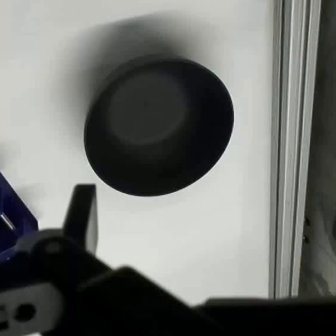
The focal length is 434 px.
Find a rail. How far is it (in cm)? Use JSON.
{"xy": [293, 151], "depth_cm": 54.5}
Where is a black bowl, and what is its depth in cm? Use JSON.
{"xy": [158, 127], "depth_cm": 51.0}
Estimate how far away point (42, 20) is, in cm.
42.6
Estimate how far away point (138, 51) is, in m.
0.46
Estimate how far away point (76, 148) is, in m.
0.51
